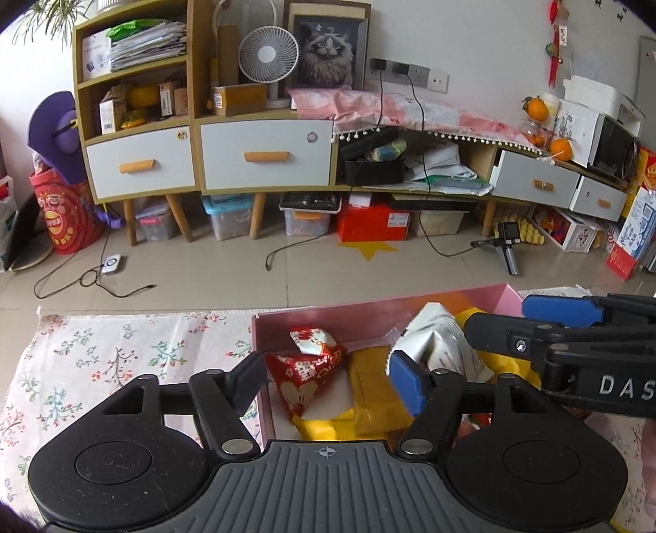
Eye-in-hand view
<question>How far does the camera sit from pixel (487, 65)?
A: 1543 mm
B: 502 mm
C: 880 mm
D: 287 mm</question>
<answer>C</answer>
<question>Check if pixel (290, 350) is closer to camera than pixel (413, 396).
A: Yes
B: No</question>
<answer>B</answer>
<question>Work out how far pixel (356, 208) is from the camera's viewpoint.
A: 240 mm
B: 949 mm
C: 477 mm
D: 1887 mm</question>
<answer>B</answer>
